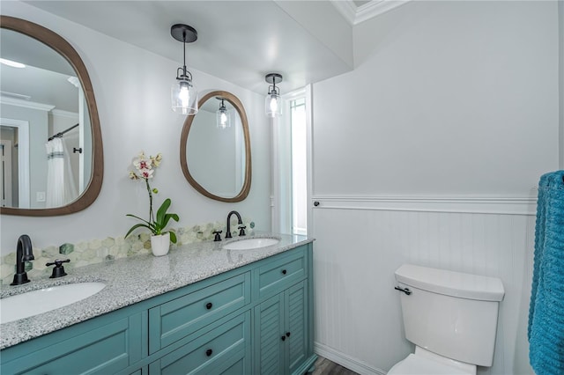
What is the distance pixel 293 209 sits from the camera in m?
2.41

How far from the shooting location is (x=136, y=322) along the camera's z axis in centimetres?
91

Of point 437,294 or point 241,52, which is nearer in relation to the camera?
point 437,294

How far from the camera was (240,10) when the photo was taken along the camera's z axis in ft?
3.94

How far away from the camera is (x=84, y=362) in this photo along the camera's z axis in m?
0.79

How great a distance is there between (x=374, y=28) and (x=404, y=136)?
2.65 feet

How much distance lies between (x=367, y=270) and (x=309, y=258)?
0.41m

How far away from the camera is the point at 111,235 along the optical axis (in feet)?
4.50

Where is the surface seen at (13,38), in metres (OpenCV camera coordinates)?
(-1.15, -0.64, 1.10)

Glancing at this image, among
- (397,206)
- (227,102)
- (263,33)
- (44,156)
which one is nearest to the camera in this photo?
(44,156)

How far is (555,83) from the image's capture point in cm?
123

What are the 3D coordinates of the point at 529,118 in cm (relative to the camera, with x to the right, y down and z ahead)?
(124, -35, 128)

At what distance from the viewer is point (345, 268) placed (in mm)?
1888

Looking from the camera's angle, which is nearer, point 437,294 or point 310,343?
point 437,294

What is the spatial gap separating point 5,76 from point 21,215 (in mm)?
594

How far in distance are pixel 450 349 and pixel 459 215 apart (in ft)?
2.29

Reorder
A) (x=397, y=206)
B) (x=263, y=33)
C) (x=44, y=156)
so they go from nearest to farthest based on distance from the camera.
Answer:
1. (x=44, y=156)
2. (x=263, y=33)
3. (x=397, y=206)

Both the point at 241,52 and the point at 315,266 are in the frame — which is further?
the point at 315,266

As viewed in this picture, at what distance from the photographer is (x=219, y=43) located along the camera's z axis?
1481 mm

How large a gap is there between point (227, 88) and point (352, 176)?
1204 millimetres

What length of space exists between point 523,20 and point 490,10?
0.17 meters

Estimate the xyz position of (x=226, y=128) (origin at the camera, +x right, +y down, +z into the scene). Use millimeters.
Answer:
(-440, -475, 2039)

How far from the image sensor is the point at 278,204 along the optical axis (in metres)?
2.40
